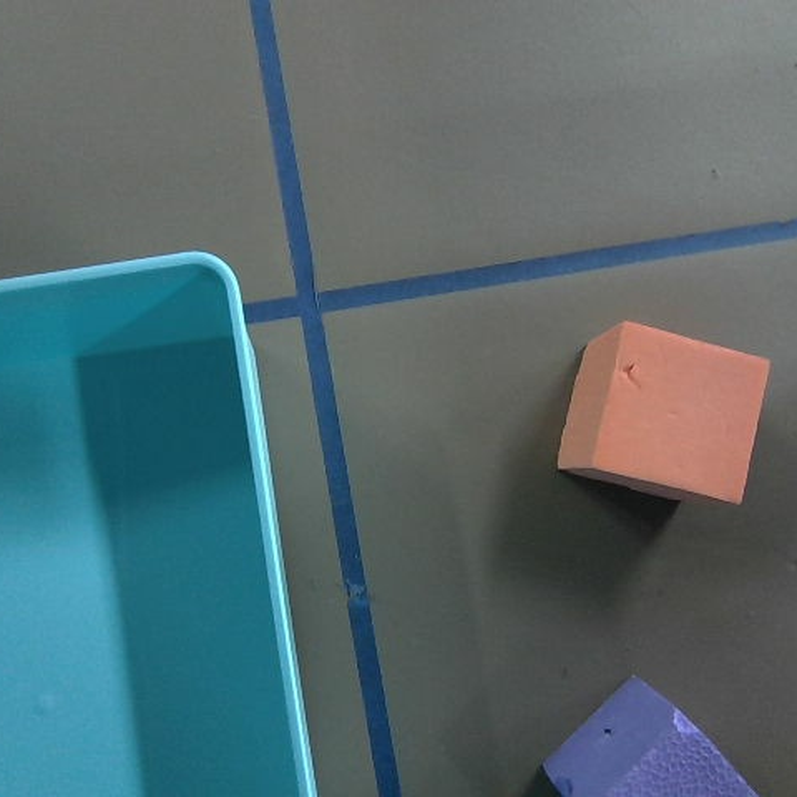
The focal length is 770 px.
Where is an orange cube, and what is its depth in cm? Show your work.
Location: (664, 402)
Edges: (573, 390), (754, 435)
Size in pixels = √((754 - 573)² + (435 - 390)²) = 187 px
Physical size ≈ 7.9 cm
Depth = focal length × physical size / size in pixels = 770 × 7.9 / 187 = 32.5 cm
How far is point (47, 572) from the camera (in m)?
0.35
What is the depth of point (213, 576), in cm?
35.1
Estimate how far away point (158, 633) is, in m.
0.35
